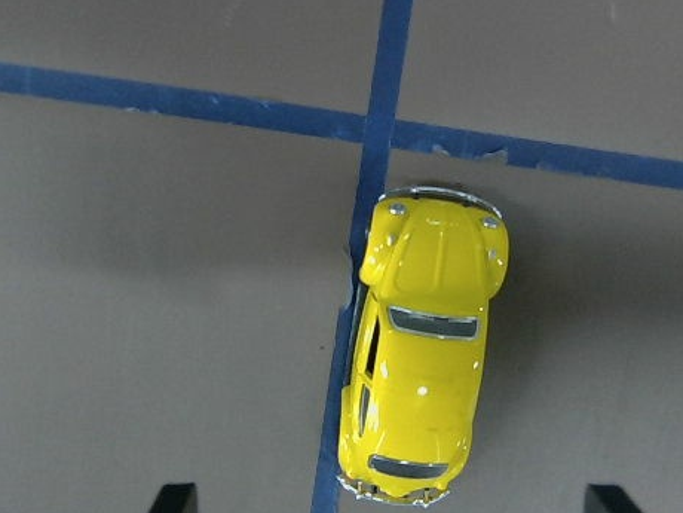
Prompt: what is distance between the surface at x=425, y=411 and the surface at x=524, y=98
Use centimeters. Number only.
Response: 11.3

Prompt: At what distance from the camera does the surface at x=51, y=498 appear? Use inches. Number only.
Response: 10.2

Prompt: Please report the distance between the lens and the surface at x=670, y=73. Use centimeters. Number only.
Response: 24.1

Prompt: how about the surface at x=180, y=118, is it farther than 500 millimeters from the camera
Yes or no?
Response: no

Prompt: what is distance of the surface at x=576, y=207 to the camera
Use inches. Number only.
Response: 9.7

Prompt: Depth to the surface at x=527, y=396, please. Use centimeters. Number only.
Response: 25.9

